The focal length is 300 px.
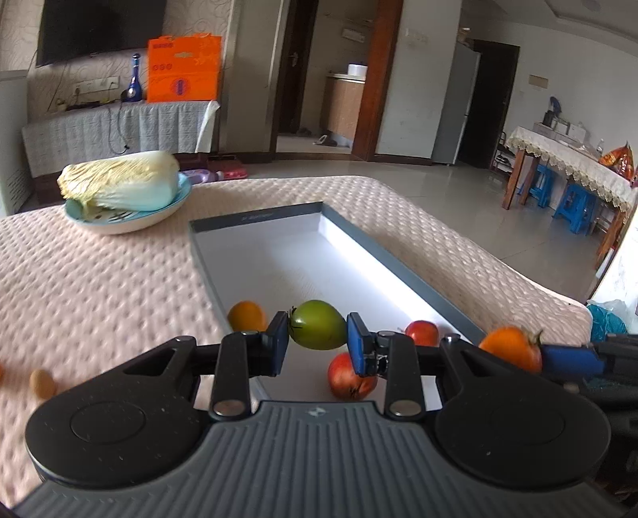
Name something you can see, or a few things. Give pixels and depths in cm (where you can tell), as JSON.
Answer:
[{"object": "cabbage", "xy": [120, 185], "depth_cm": 32.6}, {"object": "green tomato", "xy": [318, 325], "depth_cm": 14.2}, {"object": "plate", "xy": [120, 225], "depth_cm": 30.2}, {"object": "small orange fruit", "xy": [246, 316], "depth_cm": 21.3}, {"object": "small brown fruit", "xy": [42, 383]}, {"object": "quilted cloth", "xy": [100, 299], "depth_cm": 23.0}]

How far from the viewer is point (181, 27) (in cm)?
138.1

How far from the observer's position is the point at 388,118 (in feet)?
8.234

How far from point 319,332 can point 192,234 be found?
19.2cm

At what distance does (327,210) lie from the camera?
373 millimetres

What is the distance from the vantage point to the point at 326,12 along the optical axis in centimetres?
265.9

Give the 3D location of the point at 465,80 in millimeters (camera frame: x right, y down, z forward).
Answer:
(1658, -1896, 2637)

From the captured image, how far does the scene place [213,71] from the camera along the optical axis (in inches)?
51.83

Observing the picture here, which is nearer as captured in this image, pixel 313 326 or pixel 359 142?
pixel 313 326

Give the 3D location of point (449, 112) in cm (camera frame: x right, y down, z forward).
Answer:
(144.7, -151.5, 280.4)

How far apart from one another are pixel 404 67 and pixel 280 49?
118.3cm

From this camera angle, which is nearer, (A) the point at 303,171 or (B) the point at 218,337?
(B) the point at 218,337

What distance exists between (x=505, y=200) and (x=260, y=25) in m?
2.454

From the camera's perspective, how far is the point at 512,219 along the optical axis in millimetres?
2163

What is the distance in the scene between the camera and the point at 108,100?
139.3cm

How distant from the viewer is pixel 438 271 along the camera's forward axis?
35.7 cm

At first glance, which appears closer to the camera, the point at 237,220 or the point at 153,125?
the point at 237,220

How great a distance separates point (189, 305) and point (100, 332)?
90 millimetres
